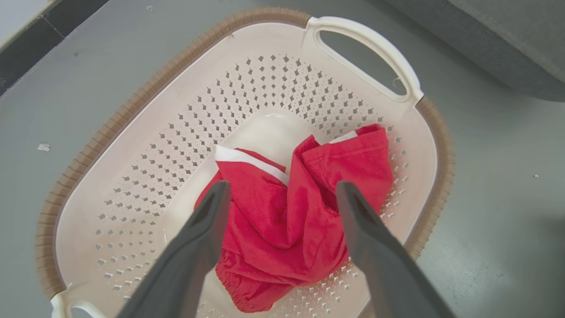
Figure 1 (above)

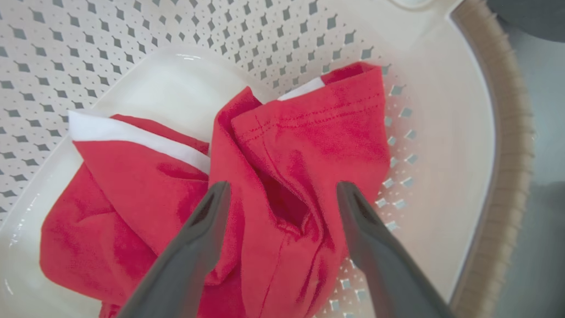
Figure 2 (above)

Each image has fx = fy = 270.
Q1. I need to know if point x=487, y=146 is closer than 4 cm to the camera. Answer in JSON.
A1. {"answer": false}

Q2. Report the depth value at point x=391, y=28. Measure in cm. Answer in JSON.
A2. {"answer_cm": 12.1}

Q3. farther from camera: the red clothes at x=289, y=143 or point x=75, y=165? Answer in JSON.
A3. {"answer": "point x=75, y=165"}

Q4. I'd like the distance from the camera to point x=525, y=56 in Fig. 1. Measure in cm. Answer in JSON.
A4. {"answer_cm": 26.9}

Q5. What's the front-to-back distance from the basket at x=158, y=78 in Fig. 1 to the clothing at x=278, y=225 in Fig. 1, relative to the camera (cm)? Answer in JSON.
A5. {"answer_cm": 7.6}

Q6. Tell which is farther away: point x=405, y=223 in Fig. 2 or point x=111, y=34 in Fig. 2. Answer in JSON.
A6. {"answer": "point x=111, y=34 in Fig. 2"}

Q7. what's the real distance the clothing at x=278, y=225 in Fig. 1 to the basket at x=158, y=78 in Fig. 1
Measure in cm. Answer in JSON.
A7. {"answer_cm": 17.6}

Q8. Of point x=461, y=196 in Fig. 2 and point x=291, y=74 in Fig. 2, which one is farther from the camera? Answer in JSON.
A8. {"answer": "point x=291, y=74 in Fig. 2"}

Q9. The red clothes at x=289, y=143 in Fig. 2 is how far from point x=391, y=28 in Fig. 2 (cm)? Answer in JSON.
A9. {"answer_cm": 7.2}

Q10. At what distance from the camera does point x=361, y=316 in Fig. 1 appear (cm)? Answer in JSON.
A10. {"answer_cm": 18.1}

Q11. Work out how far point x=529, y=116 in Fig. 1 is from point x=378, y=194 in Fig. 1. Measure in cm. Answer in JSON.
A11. {"answer_cm": 34.3}

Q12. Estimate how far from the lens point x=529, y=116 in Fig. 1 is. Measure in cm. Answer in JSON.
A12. {"answer_cm": 39.2}

